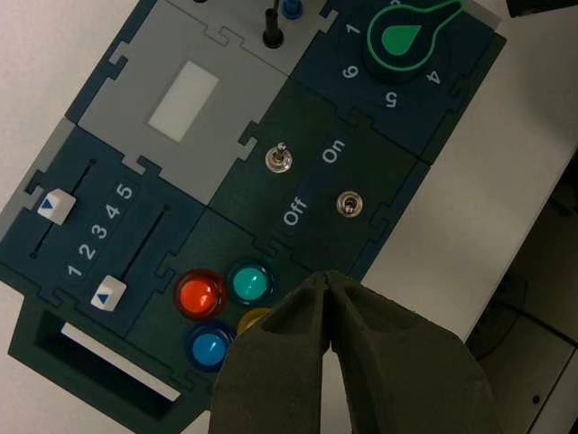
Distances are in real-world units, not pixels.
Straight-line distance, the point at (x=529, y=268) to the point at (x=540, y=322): 11.5 cm.
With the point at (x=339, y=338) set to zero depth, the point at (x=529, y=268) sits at 39.7 cm.
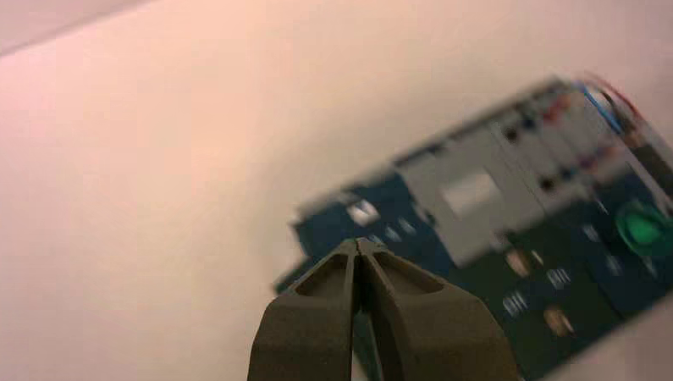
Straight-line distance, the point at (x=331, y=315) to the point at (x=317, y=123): 40.1 cm.
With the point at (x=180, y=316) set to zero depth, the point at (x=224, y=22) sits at 12.5 cm.
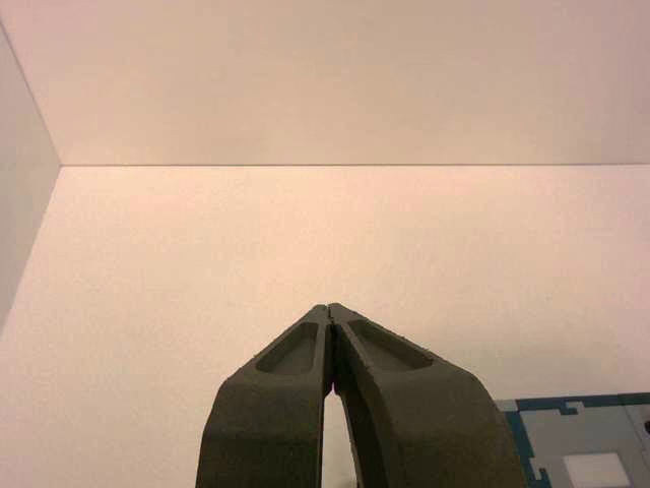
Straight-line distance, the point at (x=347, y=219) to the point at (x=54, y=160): 41.1 cm.
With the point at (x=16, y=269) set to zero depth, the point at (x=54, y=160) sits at 9.8 cm.
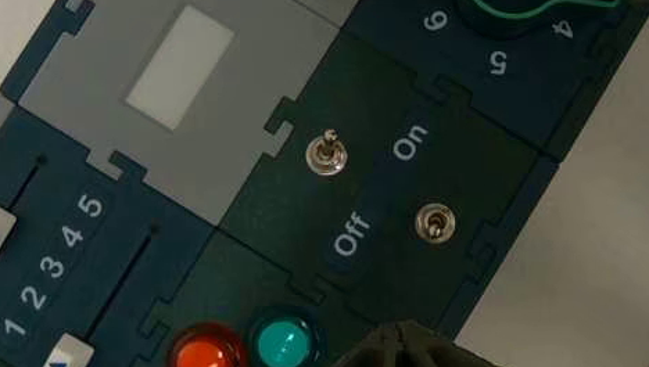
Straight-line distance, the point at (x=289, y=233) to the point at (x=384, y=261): 4.2 cm.
